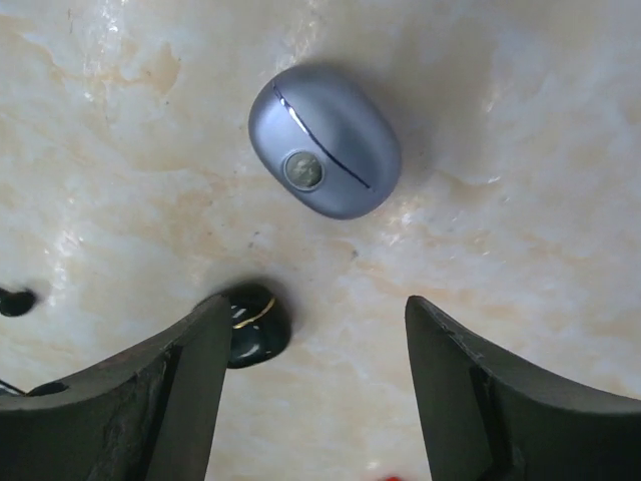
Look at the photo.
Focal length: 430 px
How much farther from the camera is the surface at (71, 263) than the surface at (196, 93)? I need it in centimeters. About 6.3 centimetres.
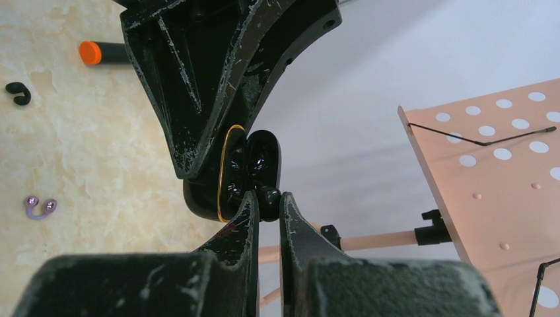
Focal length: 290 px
How much farther from the camera is the surface at (297, 137) than the surface at (454, 244)? I need it in centimeters. About 43.1 centimetres.
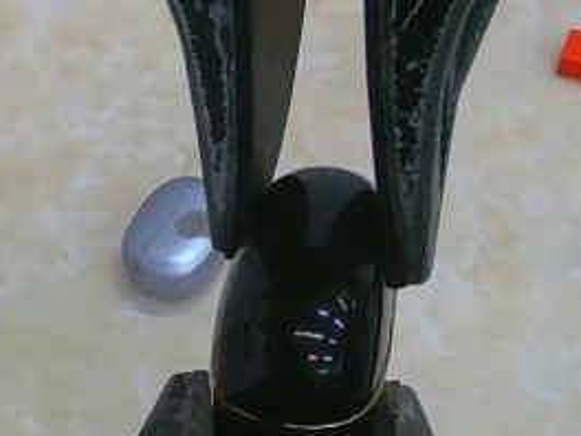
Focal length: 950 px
How much farther from the camera is the surface at (75, 423) than the surface at (397, 161)? I need it in centimeters. About 29.1 centimetres.
